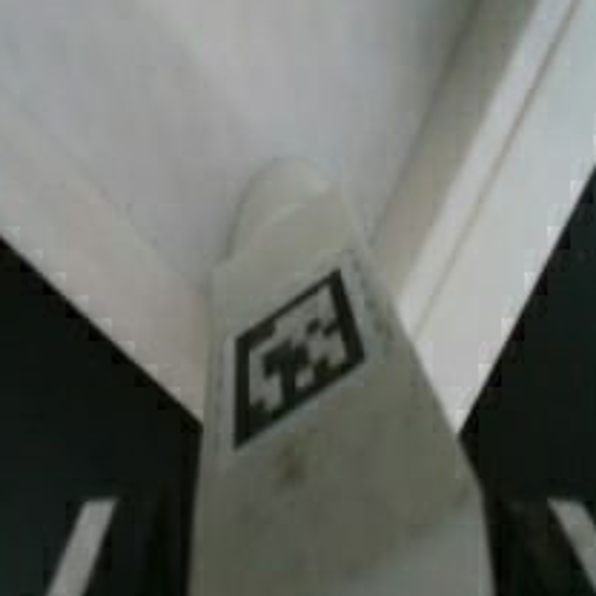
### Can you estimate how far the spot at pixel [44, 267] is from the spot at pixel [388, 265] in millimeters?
84 mm.

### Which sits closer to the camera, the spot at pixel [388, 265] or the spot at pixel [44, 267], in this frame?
The spot at pixel [44, 267].

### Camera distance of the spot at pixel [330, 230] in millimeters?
93 mm.

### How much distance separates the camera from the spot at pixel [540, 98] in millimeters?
106 mm.

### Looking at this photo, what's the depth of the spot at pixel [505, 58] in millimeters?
106 mm.

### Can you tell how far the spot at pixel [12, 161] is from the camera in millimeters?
104 mm.

